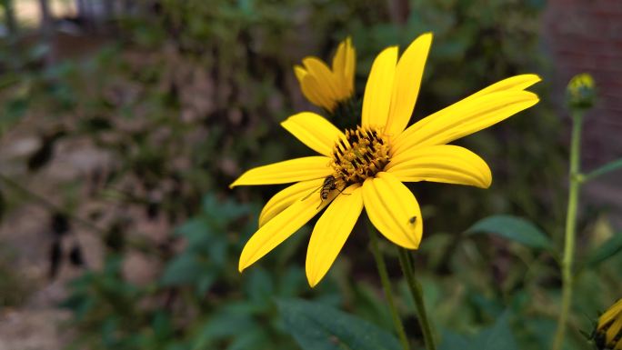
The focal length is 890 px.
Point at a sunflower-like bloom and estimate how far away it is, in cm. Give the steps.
Position in the image: (376, 162)
Edge pixels: (239, 263), (534, 75)
Apparent size = sqrt((534 - 239)^2 + (263 - 75)^2) = 350 px
Actual size: about 8.2 cm
Depth = focal length * actual size / apparent size = 890 * 8.2 / 350 = 20.9 cm
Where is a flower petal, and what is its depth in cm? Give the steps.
Position in the image: (464, 118)
Edge pixels: (393, 144), (535, 95)
Apparent size = sqrt((535 - 393)^2 + (144 - 95)^2) = 150 px
Actual size: about 3.4 cm
Depth = focal length * actual size / apparent size = 890 * 3.4 / 150 = 20.2 cm
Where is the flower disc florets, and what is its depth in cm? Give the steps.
Position in the image: (359, 155)
Edge pixels: (335, 177), (382, 134)
Apparent size = sqrt((382 - 335)^2 + (177 - 134)^2) = 64 px
Actual size: about 1.6 cm
Depth = focal length * actual size / apparent size = 890 * 1.6 / 64 = 22.2 cm
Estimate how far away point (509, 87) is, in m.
0.202
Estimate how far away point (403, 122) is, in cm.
22.0
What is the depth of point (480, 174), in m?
0.187
